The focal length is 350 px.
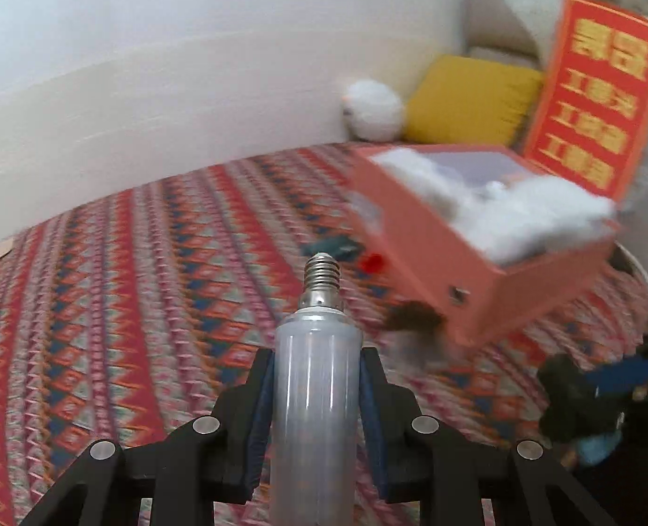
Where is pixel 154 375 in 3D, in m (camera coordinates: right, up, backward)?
(-0.177, -0.118, -0.320)

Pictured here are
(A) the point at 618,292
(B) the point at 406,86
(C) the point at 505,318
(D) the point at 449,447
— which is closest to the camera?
(D) the point at 449,447

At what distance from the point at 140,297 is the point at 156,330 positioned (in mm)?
69

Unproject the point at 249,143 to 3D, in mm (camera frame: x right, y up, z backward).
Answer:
(-186, 297, -818)

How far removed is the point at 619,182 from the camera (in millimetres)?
556

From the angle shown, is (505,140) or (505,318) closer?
(505,318)

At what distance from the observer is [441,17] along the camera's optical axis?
824mm

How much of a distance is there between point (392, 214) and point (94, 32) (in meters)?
0.713

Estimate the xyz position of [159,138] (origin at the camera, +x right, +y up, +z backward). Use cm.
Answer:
(-37.9, 28.7, -70.2)

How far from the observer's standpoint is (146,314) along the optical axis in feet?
1.272

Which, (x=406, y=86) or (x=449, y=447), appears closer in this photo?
(x=449, y=447)

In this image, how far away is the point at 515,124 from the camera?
29.24 inches

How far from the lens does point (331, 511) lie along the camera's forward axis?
0.078 metres

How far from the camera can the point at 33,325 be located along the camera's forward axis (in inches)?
13.85

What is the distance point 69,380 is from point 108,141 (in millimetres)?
568

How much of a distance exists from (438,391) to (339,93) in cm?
78.8

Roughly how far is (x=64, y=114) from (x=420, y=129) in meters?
0.904

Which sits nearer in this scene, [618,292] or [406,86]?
[618,292]

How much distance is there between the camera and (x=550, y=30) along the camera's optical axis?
58.0 centimetres

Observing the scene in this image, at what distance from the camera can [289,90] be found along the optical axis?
78.4 cm

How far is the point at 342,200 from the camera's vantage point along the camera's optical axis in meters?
0.606

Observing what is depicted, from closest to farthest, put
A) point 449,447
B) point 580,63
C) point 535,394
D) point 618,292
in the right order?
point 449,447, point 535,394, point 618,292, point 580,63

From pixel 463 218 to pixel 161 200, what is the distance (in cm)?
53.1
